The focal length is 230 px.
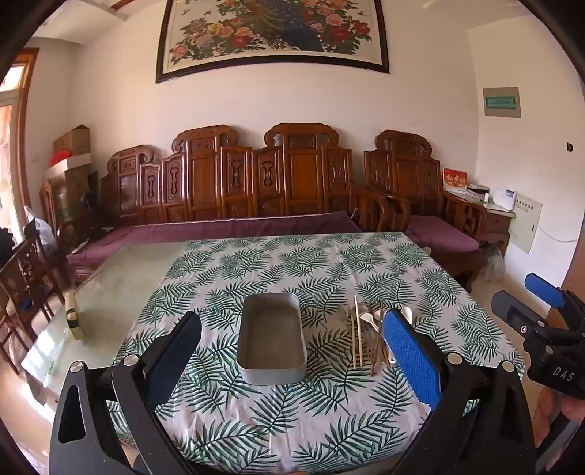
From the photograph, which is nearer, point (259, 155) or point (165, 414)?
point (165, 414)

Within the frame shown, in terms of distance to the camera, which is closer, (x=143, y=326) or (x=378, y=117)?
(x=143, y=326)

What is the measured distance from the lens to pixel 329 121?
1.404 m

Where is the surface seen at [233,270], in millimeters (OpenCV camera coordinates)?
(-187, 68, 696)

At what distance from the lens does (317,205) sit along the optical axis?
1.523 m

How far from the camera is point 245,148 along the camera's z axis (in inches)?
55.87

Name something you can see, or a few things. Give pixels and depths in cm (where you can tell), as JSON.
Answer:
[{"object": "leaf-print tablecloth", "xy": [292, 263], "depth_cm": 72.7}, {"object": "glass table", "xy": [120, 277]}, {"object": "small box", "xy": [73, 314]}, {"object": "grey metal tray", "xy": [271, 339], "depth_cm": 44.1}, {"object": "wooden chair", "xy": [25, 277]}]

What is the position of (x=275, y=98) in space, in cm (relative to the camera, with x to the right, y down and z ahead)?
(-11.6, -105.6, 131.8)

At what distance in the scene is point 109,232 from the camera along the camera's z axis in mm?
1354

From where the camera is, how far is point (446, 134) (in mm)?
1407

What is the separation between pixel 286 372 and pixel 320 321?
18.6cm

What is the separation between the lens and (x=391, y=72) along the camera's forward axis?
1.214 meters

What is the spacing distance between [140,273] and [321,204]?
1.199 m

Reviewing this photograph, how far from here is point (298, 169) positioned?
146.6cm

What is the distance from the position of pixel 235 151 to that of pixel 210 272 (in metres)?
1.058

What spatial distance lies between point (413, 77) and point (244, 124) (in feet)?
4.677

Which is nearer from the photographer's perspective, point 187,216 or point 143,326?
point 143,326

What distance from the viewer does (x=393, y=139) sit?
1.415m
